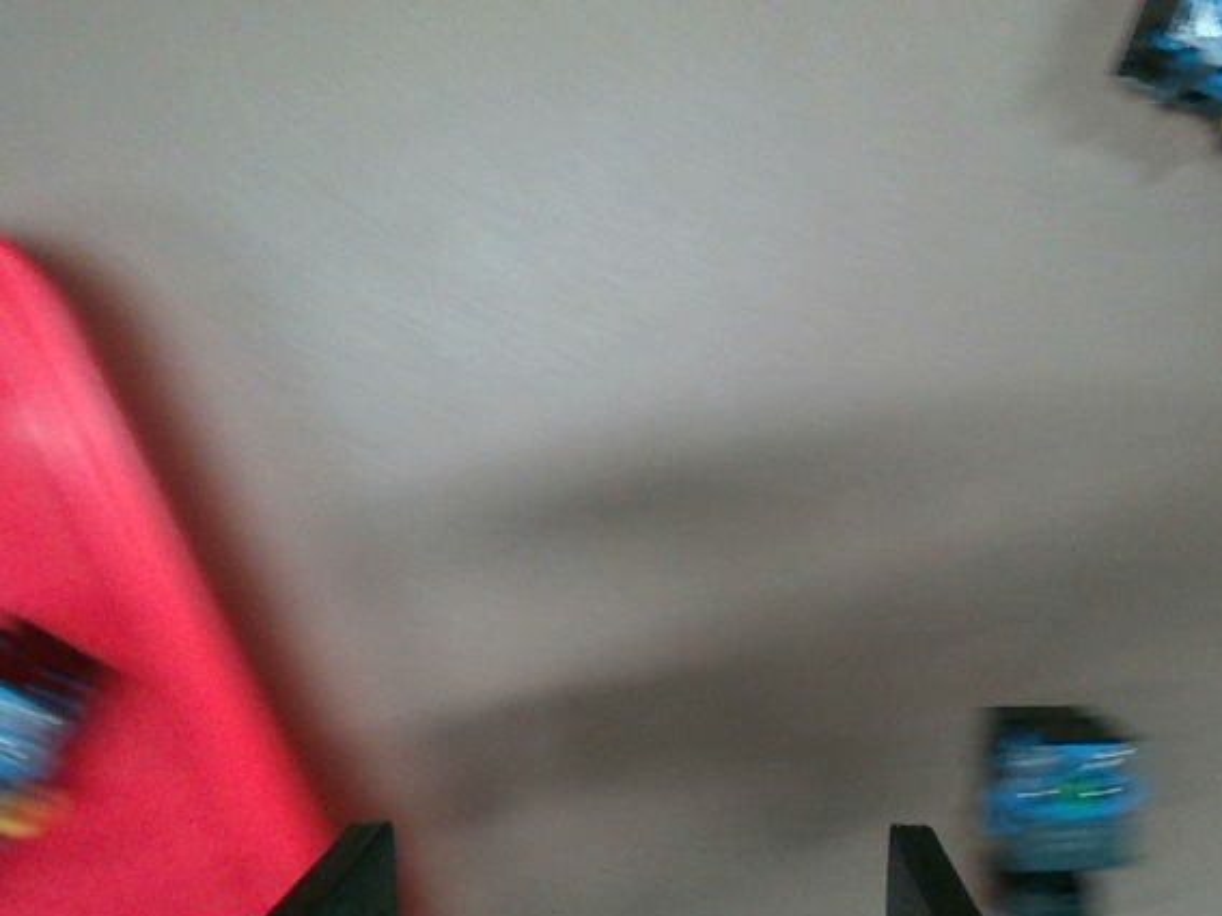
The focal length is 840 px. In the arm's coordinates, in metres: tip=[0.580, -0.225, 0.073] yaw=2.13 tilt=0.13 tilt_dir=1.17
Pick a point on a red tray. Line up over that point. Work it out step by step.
Red tray: at (188, 828)
Going straight down, the gripper lands at: (639, 690)
Error right in the picture ≈ -0.128 m
Error up in the picture ≈ -0.032 m
Picture right, in the arm's axes = (cos(yaw), sin(yaw)) = (cos(2.13), sin(2.13)) = (-0.531, 0.848)
Picture up, in the arm's axes = (-sin(yaw), cos(yaw)) = (-0.848, -0.531)
Move = error right · picture right + error up · picture up = -0.128 · (-0.531, 0.848) + (-0.032) · (-0.848, -0.531) = (0.095, -0.092) m
New position = tip + move = (0.580, -0.225) + (0.095, -0.092) = (0.675, -0.317) m
Distance to move = √(0.095² + (-0.092)²) = 0.132 m
Lined up before the move (within 0.02 m)? 0.132 ≥ 0.02, so no
